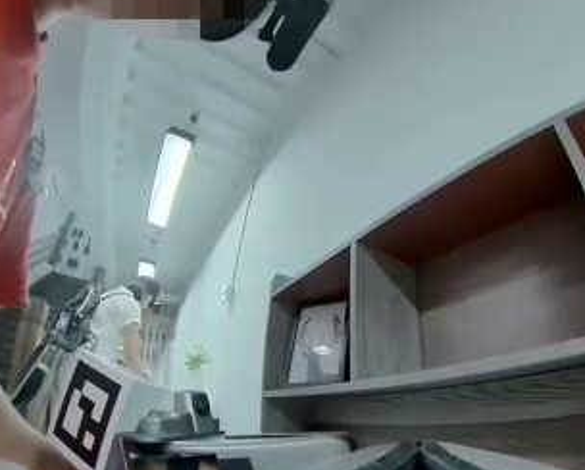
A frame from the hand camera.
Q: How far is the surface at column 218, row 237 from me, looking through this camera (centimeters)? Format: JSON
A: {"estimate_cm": 283.3}
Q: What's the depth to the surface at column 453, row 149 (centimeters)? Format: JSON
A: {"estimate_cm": 51.8}
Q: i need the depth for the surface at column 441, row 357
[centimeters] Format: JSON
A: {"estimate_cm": 35.4}
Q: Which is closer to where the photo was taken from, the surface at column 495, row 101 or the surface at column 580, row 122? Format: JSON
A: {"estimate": "surface at column 580, row 122"}
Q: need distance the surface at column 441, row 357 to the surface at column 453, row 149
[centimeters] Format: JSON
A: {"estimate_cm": 40.6}
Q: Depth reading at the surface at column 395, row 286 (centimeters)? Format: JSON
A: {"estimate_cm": 42.5}
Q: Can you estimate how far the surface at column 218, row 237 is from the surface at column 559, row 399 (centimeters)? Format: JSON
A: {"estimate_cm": 281.8}
